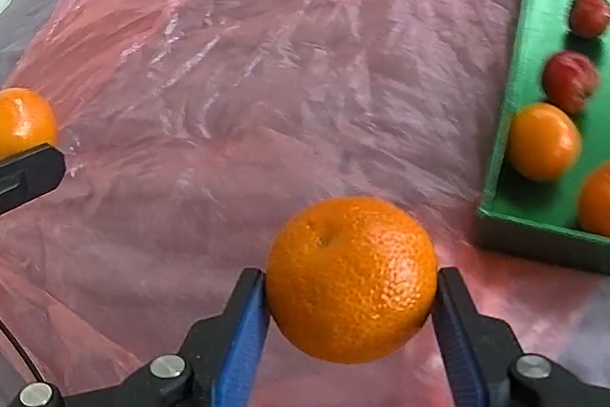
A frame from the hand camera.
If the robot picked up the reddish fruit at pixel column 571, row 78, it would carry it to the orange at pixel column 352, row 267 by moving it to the left in the frame.
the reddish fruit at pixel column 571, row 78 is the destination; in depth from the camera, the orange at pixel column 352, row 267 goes farther
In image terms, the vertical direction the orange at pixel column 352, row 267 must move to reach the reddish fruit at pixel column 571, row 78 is up.
